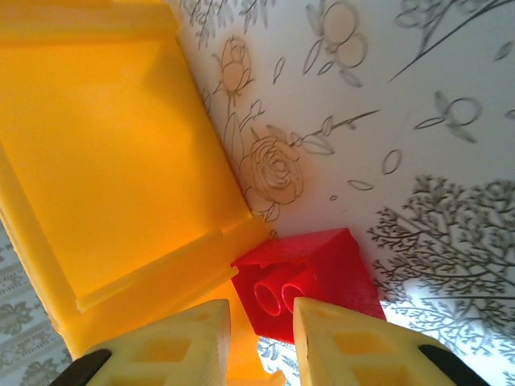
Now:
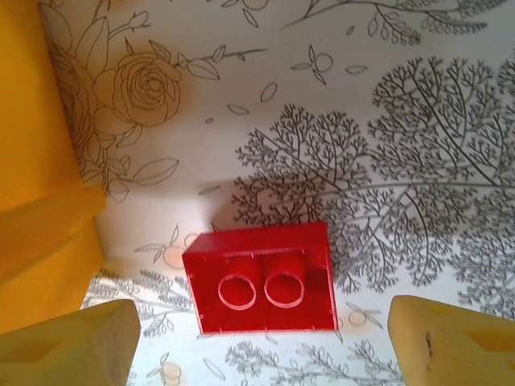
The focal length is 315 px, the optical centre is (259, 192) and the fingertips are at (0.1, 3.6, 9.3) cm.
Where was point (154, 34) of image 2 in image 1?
[269, 118]
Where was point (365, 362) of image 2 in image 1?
out of view
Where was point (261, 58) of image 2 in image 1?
[373, 122]
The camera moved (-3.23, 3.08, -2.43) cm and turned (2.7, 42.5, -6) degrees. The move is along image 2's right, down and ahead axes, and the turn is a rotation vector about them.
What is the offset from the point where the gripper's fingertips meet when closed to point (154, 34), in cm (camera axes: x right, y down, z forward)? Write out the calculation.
In image 1: (269, 118)
Lens distortion: small
With the camera's turn undone = (269, 118) rotated by (-2.7, -42.5, 6) degrees = (2, 101)
Parallax in x = 2 - 154 = -152 px
Pixels from centre = 2 - 259 = -257 px
Depth = (focal length × move right - pixels from centre × move ahead) / parallax = (315 × (-3.23) - (-257) × (-2.43)) / (-152) = (-1017.45 - 624.51) / (-152) = -1641.96 / (-152) = 10.8 cm
Right of the camera = (x - centre x) × depth / focal length = (154 - 259) × 10.8 / 315 = -3.6 cm
Down from the camera = (y - centre y) × depth / focal length = (34 - 192) × 10.8 / 315 = -5.4 cm
Offset = (right, down, depth) - fingertips = (-3.6, -5.4, 10.8) - (0.1, 3.6, 9.3) = (-3.7, -9.0, 1.5) cm
Between the fingers? no
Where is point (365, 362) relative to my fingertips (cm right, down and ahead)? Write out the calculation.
In image 1: out of view, so can't triangulate
Depth by eye ≈ 13.0 cm
Right of the camera = (x - centre x) × depth / focal length = (365 - 259) × 13.0 / 315 = 4.4 cm
Down from the camera = (y - centre y) × depth / focal length = (362 - 192) × 13.0 / 315 = 7.0 cm
Offset = (right, down, depth) - fingertips = (4.4, 7.0, 13.0) - (0.1, 3.6, 9.3) = (4.3, 3.4, 3.7) cm
Between the fingers? no
